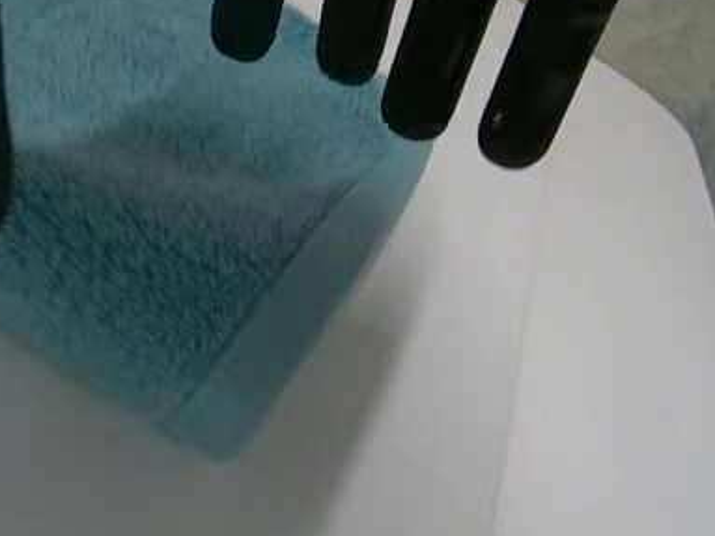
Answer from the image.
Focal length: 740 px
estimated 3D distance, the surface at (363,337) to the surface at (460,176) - 12.3 cm
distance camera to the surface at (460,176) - 30.8 cm
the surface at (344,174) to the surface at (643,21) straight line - 48.3 cm
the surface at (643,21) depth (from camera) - 62.6 cm
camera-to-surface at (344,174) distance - 24.4 cm
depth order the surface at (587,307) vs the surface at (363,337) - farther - the surface at (587,307)
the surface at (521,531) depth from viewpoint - 19.8 cm
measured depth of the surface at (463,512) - 19.0 cm
